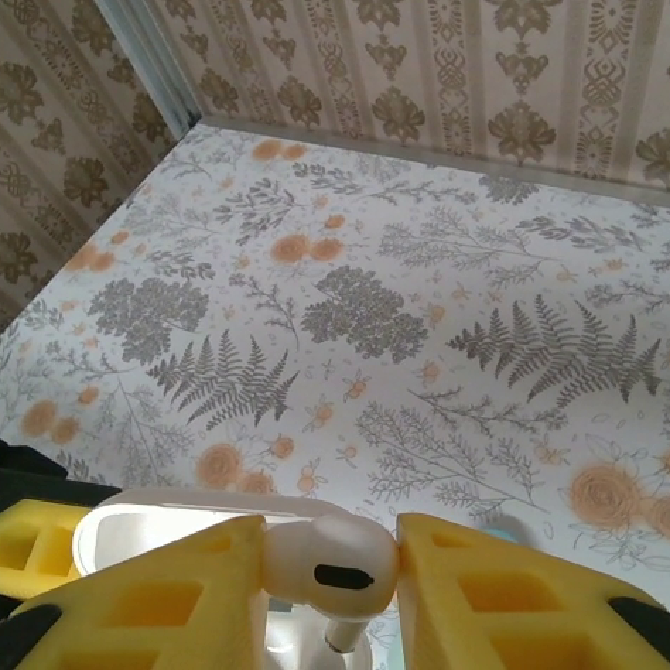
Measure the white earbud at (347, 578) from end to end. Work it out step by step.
Physical span ≈ 2.0 cm
Edge pixels: (283, 523), (384, 610)
Apparent span = sqrt((384 - 283)^2 + (610 - 523)^2) = 133 px
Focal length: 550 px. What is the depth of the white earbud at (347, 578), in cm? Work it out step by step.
Depth = focal length * physical span / apparent span = 550 * 2.0 / 133 = 8.3 cm
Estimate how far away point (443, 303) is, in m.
0.490
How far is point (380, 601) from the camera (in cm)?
8.3
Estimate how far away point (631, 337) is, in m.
0.423
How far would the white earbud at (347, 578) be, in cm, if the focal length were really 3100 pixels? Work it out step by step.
Depth = focal length * physical span / apparent span = 3100 * 2.0 / 133 = 46.6 cm
